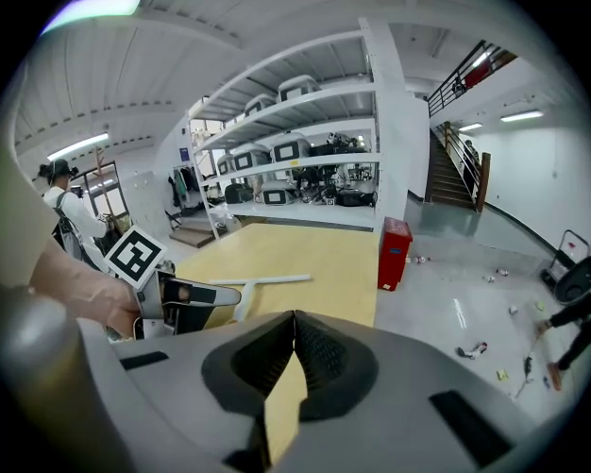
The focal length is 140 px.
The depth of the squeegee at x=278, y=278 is 28.9 cm.
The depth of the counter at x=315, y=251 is 39.7 cm.
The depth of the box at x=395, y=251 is 87.9 cm.
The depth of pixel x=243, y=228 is 67.3 cm.
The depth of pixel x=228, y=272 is 35.1 cm.
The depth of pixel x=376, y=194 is 108.0 cm.
